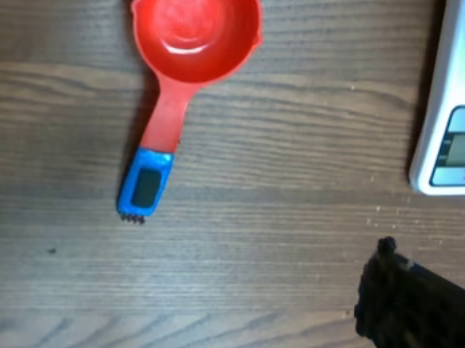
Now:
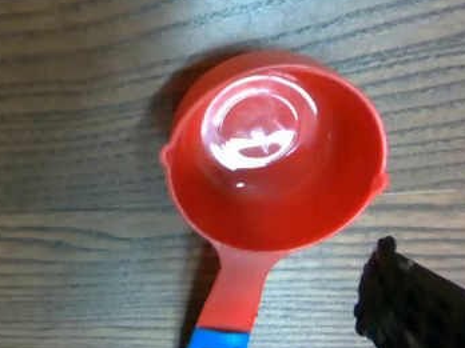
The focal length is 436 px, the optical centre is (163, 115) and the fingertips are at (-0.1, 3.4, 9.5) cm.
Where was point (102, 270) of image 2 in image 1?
[75, 112]
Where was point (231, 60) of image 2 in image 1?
out of view
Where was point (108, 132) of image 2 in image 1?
[93, 9]
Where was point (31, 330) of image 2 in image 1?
[15, 158]
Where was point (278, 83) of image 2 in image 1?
out of view
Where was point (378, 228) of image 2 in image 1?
[260, 99]
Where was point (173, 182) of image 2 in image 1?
[136, 24]
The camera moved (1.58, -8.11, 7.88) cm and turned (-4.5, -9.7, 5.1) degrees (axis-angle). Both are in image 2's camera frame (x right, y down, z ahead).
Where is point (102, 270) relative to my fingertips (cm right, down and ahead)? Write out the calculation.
Same point in image 1: (75, 112)
Lens distortion: small
Without the rotation = (75, 112) rotated by (4.5, 9.7, -5.1) degrees = (148, 82)
Parallax in y = 82 - 270 = -188 px
Pixels from centre = 82 - 115 = -33 px
Depth = (focal length * move down - pixels from centre * move ahead) / parallax = (436 * (-8.11) - (-33) * 7.88) / (-188) = (-3535.96 - (-260.04)) / (-188) = -3275.92 / (-188) = 17.4 cm
Right of the camera = (x - centre x) * depth / focal length = (102 - 163) * 17.4 / 436 = -2.4 cm
Down from the camera = (y - centre y) * depth / focal length = (270 - 115) * 17.4 / 436 = 6.2 cm
Offset = (right, down, depth) - fingertips = (-2.4, 6.2, 17.4) - (-0.1, 3.4, 9.5) = (-2.3, 2.8, 7.9) cm
Between the fingers? no
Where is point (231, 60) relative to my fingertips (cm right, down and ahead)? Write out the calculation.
Same point in image 1: out of view, so can't triangulate
Depth: about 13.2 cm
Right of the camera = (x - centre x) * depth / focal length = (231 - 163) * 13.2 / 436 = 2.1 cm
Down from the camera = (y - centre y) * depth / focal length = (60 - 115) * 13.2 / 436 = -1.7 cm
Offset = (right, down, depth) - fingertips = (2.1, -1.7, 13.2) - (-0.1, 3.4, 9.5) = (2.2, -5.1, 3.7) cm
Between the fingers? no
